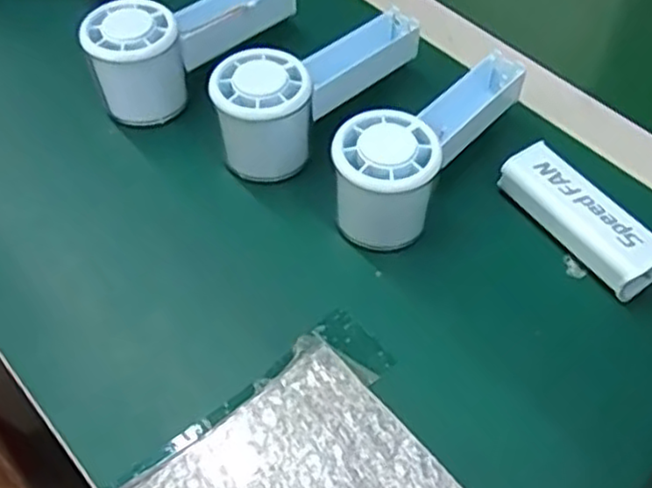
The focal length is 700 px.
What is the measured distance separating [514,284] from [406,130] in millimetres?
108

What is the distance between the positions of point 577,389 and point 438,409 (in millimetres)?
78

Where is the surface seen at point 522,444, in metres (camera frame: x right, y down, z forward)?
(0.111, 0.113, 0.389)

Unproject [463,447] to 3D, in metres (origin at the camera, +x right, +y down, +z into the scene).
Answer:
(0.078, 0.116, 0.395)

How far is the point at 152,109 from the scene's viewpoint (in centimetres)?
45.7

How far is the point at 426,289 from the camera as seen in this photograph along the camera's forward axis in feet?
1.328

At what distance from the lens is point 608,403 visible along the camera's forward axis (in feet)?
1.254

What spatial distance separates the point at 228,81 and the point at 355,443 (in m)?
0.213

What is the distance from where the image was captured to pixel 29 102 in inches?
18.49

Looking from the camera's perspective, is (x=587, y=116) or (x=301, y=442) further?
(x=587, y=116)

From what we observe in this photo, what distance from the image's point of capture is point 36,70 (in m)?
0.476

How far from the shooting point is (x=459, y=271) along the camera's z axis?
1.322ft

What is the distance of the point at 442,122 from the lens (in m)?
0.424

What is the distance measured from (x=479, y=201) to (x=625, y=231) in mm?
84

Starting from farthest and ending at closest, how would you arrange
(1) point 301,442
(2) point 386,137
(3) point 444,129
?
(3) point 444,129, (2) point 386,137, (1) point 301,442

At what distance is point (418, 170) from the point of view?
364 mm

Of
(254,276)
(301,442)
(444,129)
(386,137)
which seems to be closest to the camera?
(301,442)

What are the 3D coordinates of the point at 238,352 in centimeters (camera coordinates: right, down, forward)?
(-6.1, 7.6, 49.1)

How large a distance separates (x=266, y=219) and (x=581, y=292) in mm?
200

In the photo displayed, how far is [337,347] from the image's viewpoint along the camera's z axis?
36.6 cm

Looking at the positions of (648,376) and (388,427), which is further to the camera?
(648,376)

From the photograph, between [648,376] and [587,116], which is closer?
[648,376]

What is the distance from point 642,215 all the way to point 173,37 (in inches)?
11.76
